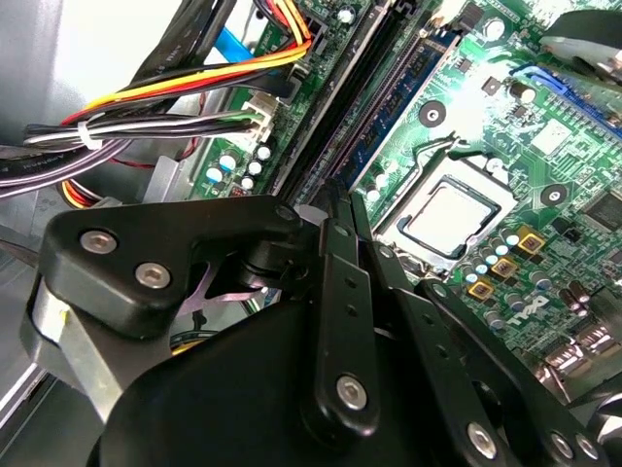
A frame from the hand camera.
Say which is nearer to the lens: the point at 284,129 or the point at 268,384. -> point at 268,384
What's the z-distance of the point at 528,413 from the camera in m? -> 0.086
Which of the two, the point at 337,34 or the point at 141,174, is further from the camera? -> point at 141,174
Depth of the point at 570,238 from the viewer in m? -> 0.191
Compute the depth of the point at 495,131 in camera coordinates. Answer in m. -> 0.172
